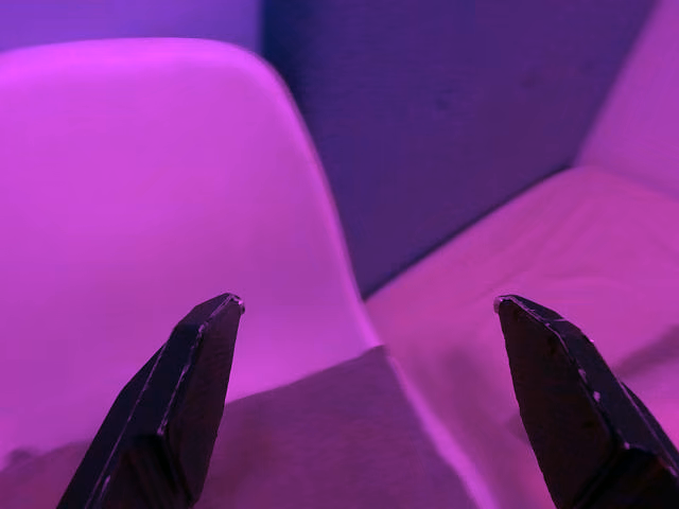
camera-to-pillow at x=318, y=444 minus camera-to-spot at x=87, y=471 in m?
Estimated 0.338 m.
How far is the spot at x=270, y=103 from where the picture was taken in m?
About 0.381 m from the camera.
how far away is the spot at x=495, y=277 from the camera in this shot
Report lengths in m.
Close to 0.741 m.
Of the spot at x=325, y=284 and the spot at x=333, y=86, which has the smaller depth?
The closer one is the spot at x=333, y=86.
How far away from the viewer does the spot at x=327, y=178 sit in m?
The spot at x=327, y=178 sits about 0.440 m away.
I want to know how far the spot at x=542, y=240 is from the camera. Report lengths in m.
I'd say 0.812 m.
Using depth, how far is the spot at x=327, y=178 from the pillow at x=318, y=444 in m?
About 0.257 m, straight-line.
